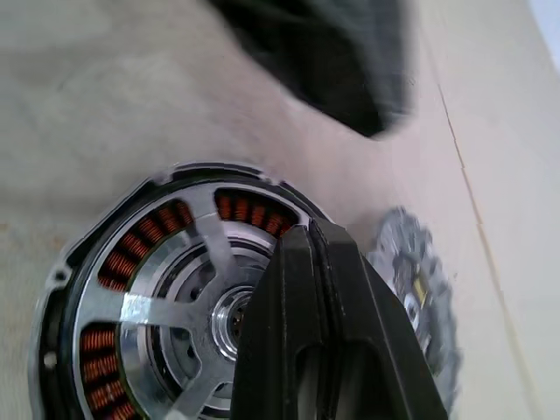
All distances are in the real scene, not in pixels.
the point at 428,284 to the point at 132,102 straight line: 6 in
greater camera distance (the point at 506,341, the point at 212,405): the point at 506,341
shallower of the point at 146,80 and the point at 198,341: the point at 198,341
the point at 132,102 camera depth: 5 in
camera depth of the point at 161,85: 6 in
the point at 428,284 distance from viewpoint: 6 in
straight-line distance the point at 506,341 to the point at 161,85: 10 in
